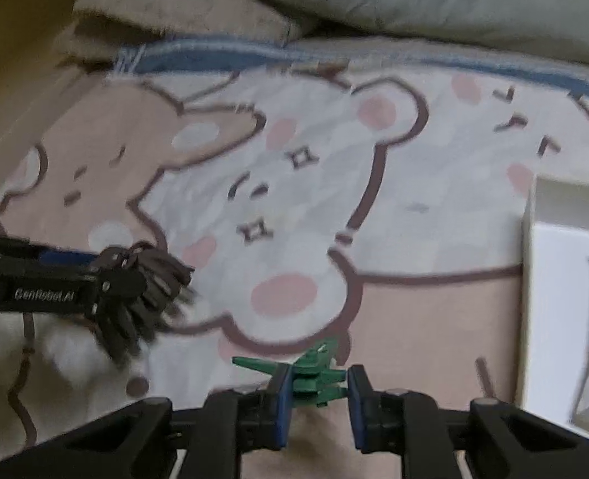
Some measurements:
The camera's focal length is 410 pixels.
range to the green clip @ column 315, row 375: 14 cm
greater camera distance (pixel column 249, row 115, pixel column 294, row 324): pixel column 249, row 115
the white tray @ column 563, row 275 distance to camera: 26 cm
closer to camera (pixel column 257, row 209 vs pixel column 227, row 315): pixel column 227, row 315
